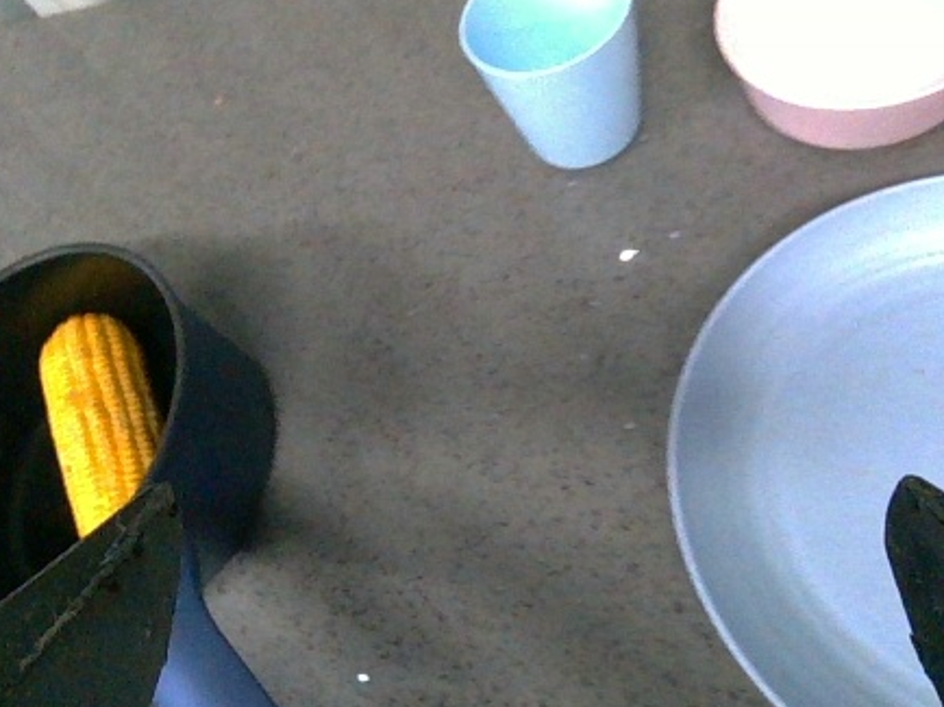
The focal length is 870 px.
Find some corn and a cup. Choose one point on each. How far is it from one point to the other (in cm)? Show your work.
Corn: at (103, 418), depth ≈ 39.6 cm
Cup: at (549, 27), depth ≈ 40.1 cm
Gap in the image plane ≈ 27.4 cm
Depth gap = 40.1 − 39.6 = 0.5 cm
Total distance = √(gap in the image plane² + depth gap²) = √(27.4² + 0.5²) = 27.4 cm
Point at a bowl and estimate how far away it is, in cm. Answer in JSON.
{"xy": [866, 16], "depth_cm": 39.6}
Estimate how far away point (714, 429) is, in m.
0.320
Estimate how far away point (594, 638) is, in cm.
32.1
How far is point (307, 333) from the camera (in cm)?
43.5
